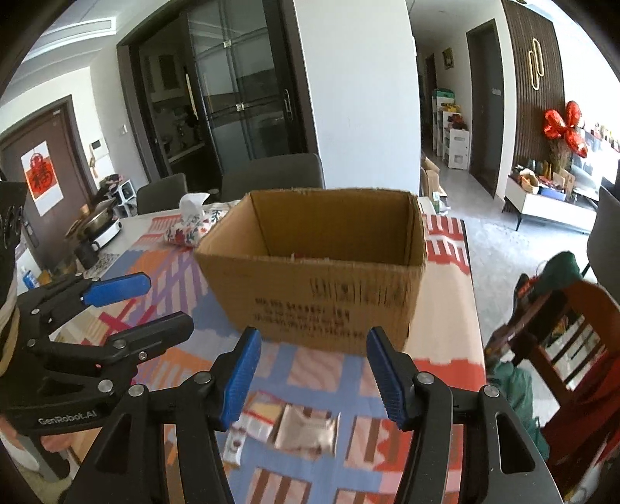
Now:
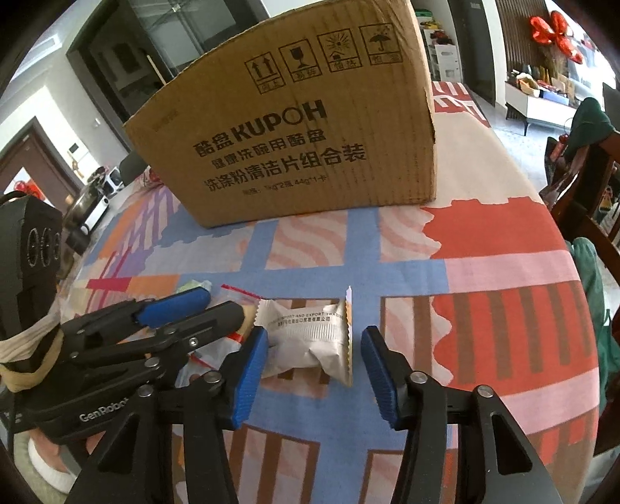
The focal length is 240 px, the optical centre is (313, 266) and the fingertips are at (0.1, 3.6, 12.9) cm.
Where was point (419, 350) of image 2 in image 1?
[369, 444]
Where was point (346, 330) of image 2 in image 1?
[335, 434]
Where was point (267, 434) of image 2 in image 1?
[283, 476]
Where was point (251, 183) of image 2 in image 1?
[287, 327]
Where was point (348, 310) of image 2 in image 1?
[337, 424]
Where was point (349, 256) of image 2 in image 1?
[341, 387]
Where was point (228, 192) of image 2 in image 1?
[268, 324]
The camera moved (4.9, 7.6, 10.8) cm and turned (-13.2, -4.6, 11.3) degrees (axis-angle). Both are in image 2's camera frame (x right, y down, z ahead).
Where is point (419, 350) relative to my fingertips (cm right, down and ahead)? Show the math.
Same point in image 1: (369, 444)
Lens distortion: too large to triangulate
Depth by eye ≈ 11.2 cm
Right of the camera ≈ 5.6 cm
Down from the camera ≈ 4.4 cm
Offset = (right, down, depth) - fingertips = (5.6, 4.4, 11.2) - (0.1, 3.6, 12.9) = (5.5, 0.8, -1.7) cm
If I closed now, would that point be between the fingertips? no
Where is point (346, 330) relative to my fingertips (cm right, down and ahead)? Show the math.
Same point in image 1: (335, 434)
Lens distortion: too large to triangulate
Depth by eye ≈ 11.0 cm
Right of the camera = (x - centre x) * depth / focal length = (346 - 313) * 11.0 / 240 = 1.5 cm
Down from the camera = (y - centre y) * depth / focal length = (330 - 266) * 11.0 / 240 = 2.9 cm
Offset = (right, down, depth) - fingertips = (1.5, 2.9, 11.0) - (0.1, 3.6, 12.9) = (1.4, -0.7, -1.9) cm
If I closed now, would that point be between the fingertips? maybe
